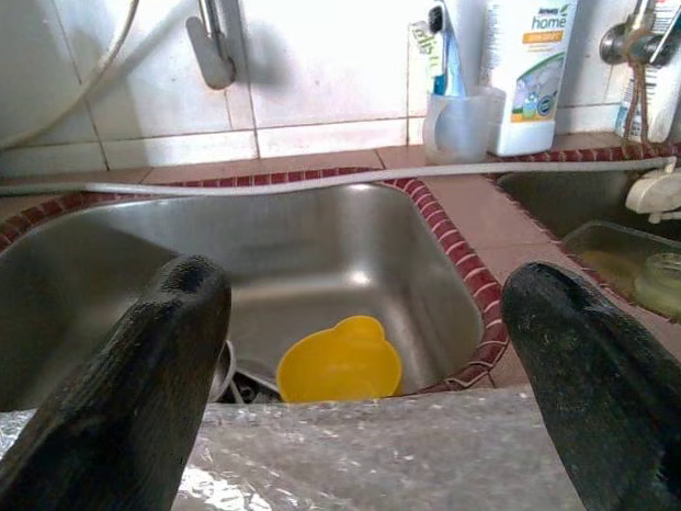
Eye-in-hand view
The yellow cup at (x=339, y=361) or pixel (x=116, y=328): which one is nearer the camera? pixel (x=116, y=328)
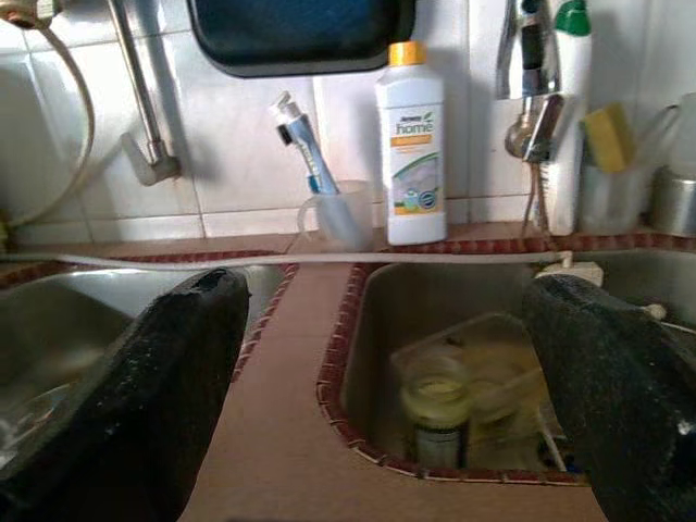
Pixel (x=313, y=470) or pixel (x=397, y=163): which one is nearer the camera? pixel (x=313, y=470)
